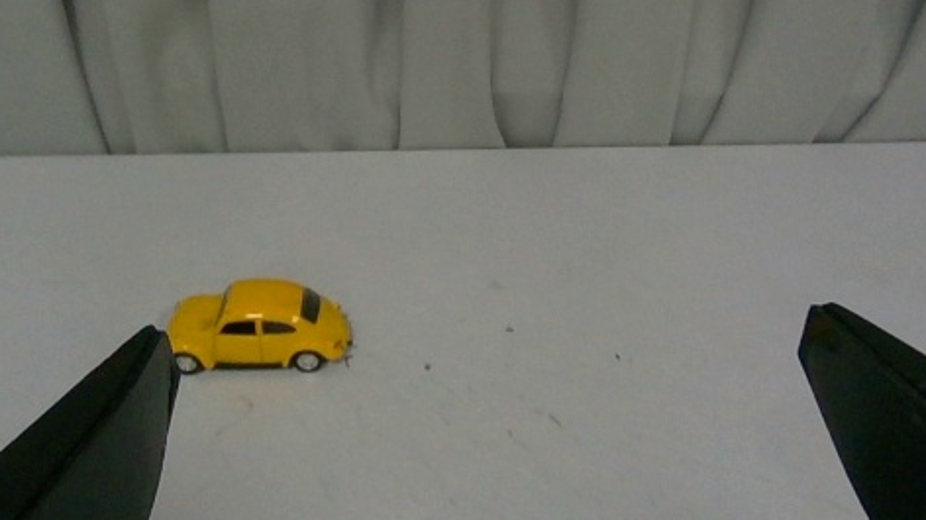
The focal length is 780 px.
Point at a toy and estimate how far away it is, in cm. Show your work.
Position in the image: (269, 322)
Edge pixels: (169, 327), (348, 324)
Size in the image = √((348 - 169)² + (327 - 324)²) = 179 px
Actual size ≈ 9.6 cm
Distance = focal length × actual size / size in the image = 780 × 9.6 / 179 = 41.8 cm
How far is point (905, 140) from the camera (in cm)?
65.0
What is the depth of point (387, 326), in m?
0.467
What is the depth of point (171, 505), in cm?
36.6
